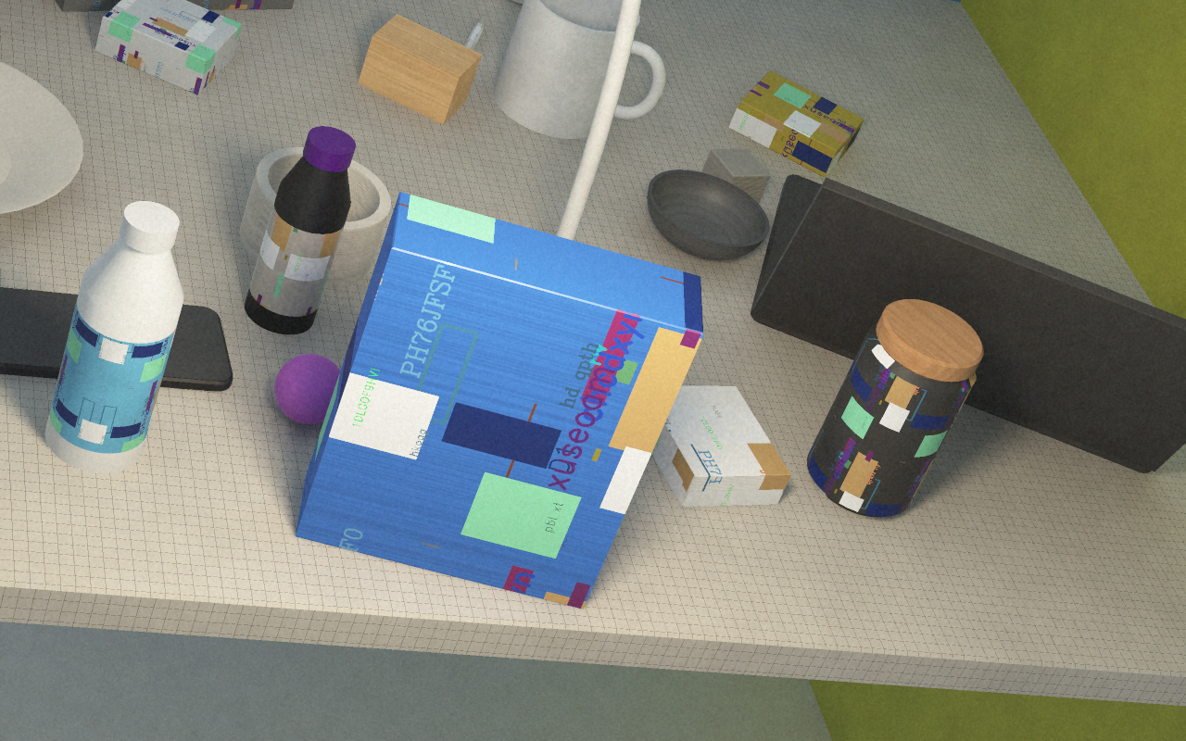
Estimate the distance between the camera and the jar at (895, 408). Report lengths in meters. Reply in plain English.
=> The distance between the camera and the jar at (895, 408) comes out to 1.49 metres.
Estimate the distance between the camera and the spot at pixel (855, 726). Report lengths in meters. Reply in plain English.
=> The distance between the camera and the spot at pixel (855, 726) comes out to 2.28 metres.
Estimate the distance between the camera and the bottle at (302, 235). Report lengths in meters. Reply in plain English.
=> The distance between the camera and the bottle at (302, 235) comes out to 1.45 metres.
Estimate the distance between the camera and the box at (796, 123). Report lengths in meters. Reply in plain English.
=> The distance between the camera and the box at (796, 123) comes out to 1.88 metres.
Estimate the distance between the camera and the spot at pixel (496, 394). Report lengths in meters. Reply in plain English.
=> The distance between the camera and the spot at pixel (496, 394) comes out to 1.29 metres.
